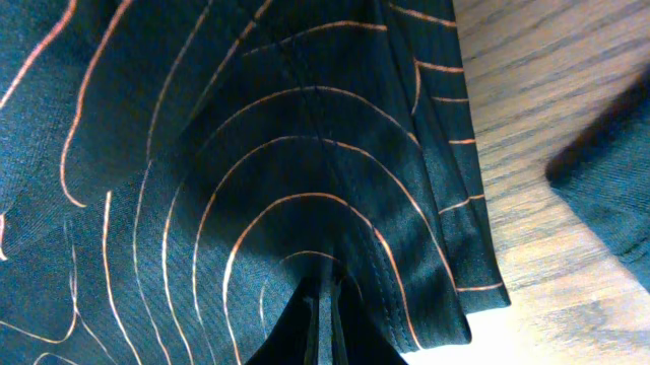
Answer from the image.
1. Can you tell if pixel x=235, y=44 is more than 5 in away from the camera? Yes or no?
No.
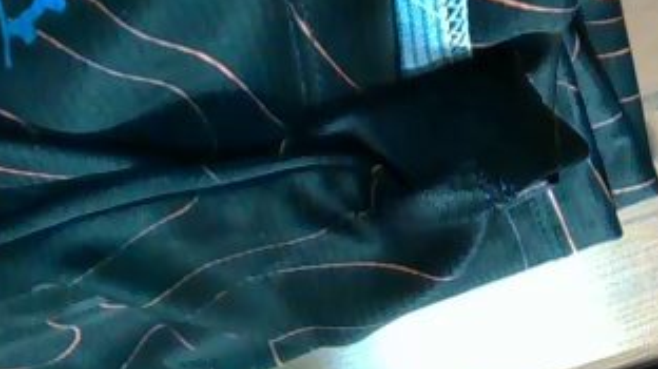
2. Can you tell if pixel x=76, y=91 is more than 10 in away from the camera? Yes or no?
No.
